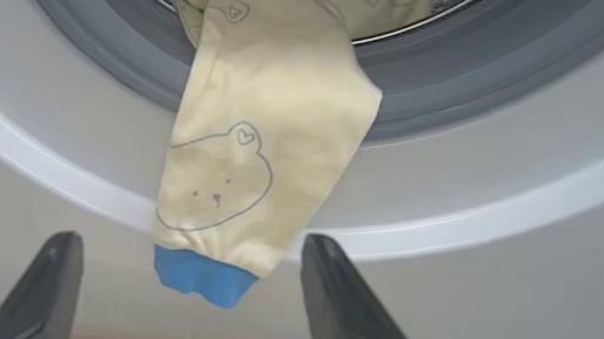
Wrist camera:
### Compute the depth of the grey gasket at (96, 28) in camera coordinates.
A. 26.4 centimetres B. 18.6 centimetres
A. 26.4 centimetres

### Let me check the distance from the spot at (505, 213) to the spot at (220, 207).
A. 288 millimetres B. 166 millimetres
B. 166 millimetres

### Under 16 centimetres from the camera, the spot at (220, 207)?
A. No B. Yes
A. No

